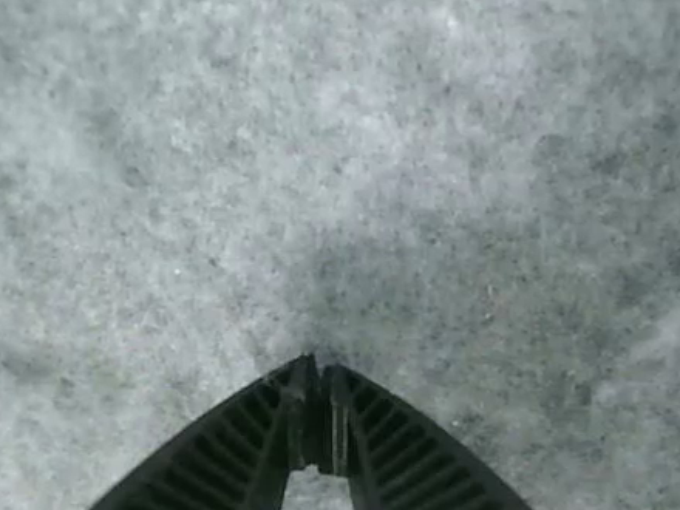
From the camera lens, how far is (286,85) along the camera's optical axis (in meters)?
0.12

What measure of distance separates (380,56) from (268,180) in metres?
0.03

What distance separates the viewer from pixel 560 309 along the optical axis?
0.12 m

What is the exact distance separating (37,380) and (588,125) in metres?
0.11

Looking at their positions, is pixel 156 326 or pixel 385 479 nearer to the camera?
pixel 385 479

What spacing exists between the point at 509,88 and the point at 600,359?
0.167 feet

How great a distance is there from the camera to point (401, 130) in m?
0.12

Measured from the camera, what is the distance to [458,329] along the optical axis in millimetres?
124

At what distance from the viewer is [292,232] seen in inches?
4.91

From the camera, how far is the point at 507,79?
12.0 centimetres

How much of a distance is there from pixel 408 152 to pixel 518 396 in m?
0.05

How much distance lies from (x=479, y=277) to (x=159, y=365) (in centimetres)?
6.0

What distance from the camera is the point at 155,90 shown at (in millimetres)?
124

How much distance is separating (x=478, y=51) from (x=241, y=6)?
0.136ft

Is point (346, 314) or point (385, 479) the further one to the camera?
point (346, 314)

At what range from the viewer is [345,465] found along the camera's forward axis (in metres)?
0.11

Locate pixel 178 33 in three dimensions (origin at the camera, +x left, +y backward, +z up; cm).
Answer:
(2.8, -12.3, 3.8)

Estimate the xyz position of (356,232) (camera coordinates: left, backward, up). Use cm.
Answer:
(-0.3, -12.4, 0.4)

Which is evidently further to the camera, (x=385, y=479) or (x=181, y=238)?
(x=181, y=238)

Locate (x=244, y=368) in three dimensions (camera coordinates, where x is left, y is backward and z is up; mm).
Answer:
(17, -127, -21)

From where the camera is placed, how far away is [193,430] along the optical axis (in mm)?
103
